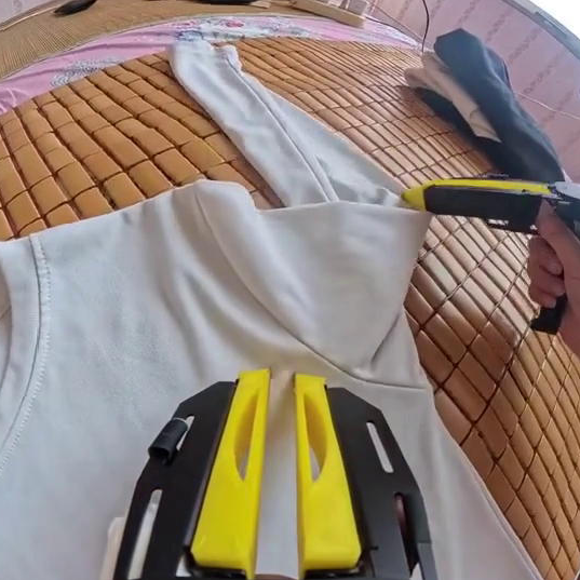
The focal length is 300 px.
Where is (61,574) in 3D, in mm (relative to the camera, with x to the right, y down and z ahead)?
(-113, 124, 74)

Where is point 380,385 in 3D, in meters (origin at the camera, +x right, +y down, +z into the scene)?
(0.057, 0.057, 0.178)

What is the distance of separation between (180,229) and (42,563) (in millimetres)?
206

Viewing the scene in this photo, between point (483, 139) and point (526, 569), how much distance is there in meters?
0.561

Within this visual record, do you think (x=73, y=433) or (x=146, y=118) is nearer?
(x=73, y=433)

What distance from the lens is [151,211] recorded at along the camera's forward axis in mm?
194

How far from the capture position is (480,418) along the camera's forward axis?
199 millimetres

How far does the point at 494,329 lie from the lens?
0.247 m

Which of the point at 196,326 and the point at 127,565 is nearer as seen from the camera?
the point at 127,565

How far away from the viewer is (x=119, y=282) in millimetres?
167

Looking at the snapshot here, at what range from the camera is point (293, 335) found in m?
0.177

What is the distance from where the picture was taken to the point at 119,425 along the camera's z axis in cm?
12.5

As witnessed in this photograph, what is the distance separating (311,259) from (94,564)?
0.215 metres

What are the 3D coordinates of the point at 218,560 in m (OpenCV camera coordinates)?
(-0.016, 0.056, 0.046)

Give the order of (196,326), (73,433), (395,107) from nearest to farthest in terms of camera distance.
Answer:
(73,433) → (196,326) → (395,107)

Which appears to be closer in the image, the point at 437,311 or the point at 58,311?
the point at 58,311

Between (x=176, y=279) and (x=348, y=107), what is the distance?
33.2 centimetres

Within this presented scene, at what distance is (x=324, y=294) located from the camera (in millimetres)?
194

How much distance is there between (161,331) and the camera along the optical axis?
0.160 meters

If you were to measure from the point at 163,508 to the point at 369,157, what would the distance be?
0.347 meters

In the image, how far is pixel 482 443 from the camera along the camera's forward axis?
188mm

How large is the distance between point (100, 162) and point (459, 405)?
0.351 meters

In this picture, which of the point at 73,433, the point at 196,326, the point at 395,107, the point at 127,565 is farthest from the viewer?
the point at 395,107
